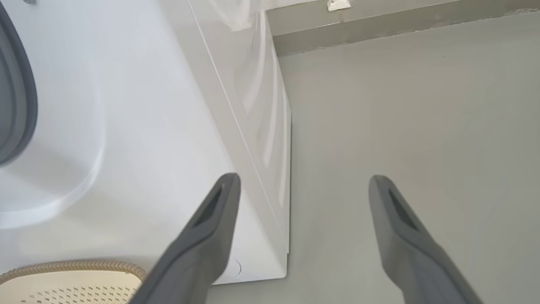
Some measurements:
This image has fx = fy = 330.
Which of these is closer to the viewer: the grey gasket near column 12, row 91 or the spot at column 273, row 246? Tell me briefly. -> The grey gasket near column 12, row 91, I think.
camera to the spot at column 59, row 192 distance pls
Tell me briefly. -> Somewhere near 35.7 centimeters.
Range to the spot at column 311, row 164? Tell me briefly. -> 60.6 centimeters from the camera.
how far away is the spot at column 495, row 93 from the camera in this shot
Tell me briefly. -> 59.4 centimeters, roughly.
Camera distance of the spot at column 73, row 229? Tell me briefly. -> 37.8 centimeters or so.
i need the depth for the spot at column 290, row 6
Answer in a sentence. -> It's 94.6 centimeters away.
